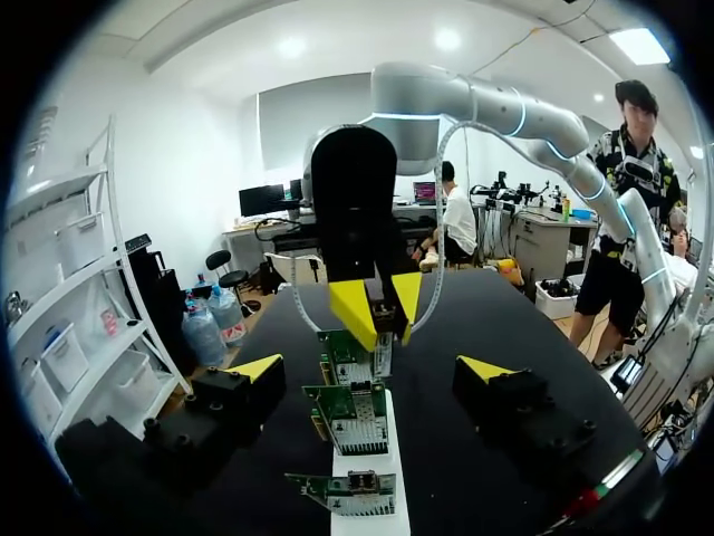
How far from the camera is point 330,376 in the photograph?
0.834 feet

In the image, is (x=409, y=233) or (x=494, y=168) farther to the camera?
(x=494, y=168)

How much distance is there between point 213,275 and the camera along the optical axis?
2134mm

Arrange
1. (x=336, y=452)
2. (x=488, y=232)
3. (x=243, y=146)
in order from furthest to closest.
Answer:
(x=243, y=146), (x=488, y=232), (x=336, y=452)

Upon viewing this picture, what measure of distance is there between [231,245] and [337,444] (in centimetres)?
288.3

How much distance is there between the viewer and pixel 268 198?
2.612 meters

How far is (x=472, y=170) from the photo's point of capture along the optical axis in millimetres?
2748

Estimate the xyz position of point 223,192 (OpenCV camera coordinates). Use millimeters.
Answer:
(-1733, -963, 2311)

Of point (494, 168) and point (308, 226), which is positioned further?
point (494, 168)

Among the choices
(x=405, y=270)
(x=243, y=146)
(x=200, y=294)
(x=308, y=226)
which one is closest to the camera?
(x=405, y=270)

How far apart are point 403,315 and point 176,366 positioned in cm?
177.0

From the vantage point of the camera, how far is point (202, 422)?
0.046m

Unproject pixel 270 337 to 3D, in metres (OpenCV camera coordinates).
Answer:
(-0.214, 0.142, 0.470)

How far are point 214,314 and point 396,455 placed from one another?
166.2cm

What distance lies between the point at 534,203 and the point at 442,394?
3.076m

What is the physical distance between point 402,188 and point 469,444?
9.385 feet

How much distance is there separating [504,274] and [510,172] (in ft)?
6.669

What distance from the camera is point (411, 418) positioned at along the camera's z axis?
0.890ft

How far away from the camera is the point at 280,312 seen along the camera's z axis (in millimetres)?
572

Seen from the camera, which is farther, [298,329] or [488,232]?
[488,232]

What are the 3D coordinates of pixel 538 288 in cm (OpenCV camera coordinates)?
(139.2, 12.8, 155.9)

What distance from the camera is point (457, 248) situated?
197.1 centimetres

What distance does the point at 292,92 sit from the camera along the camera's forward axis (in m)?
2.284
